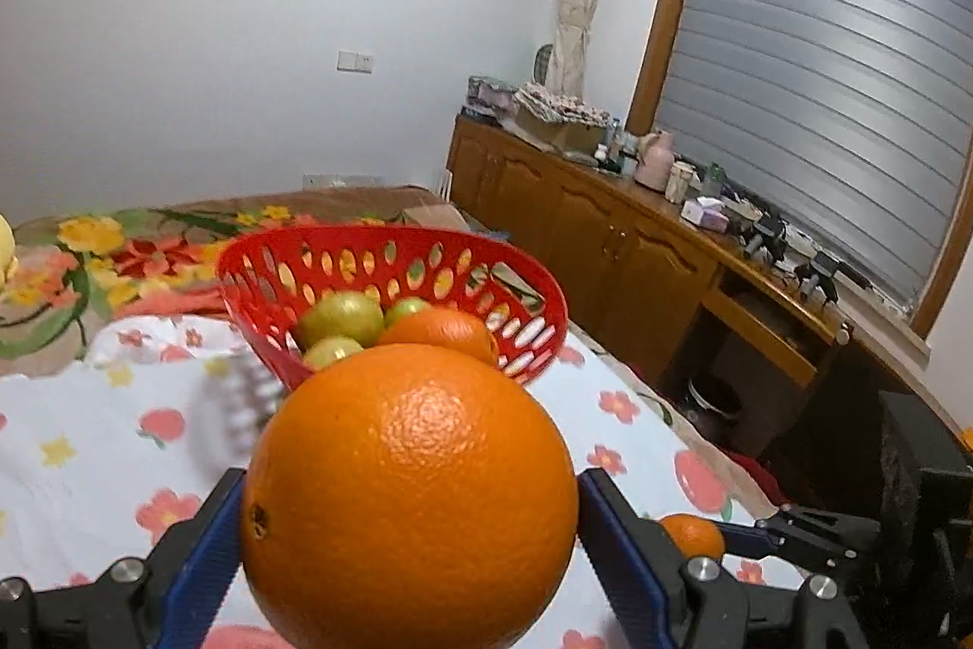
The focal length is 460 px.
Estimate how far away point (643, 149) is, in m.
1.554
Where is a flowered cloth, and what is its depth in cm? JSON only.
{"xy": [44, 481], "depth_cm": 21.9}
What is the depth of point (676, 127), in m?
1.633
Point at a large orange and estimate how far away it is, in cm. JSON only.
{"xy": [412, 495], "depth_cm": 7.9}
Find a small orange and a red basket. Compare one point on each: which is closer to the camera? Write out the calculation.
Small orange: at (437, 325), depth ≈ 30.4 cm
Red basket: at (274, 274), depth ≈ 35.7 cm
Comparison: 30.4 < 35.7
Closer: small orange
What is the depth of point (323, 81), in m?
1.829
